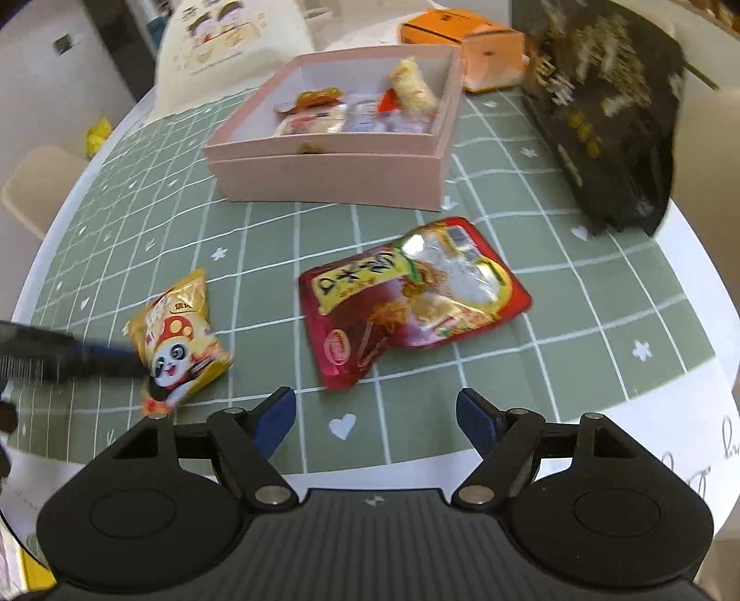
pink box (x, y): column 333, row 170
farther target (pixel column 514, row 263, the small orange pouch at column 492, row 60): the small orange pouch at column 492, row 60
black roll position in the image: not visible
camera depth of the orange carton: 28.4 centimeters
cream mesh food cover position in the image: not found
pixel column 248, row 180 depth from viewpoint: 25.0 centimeters
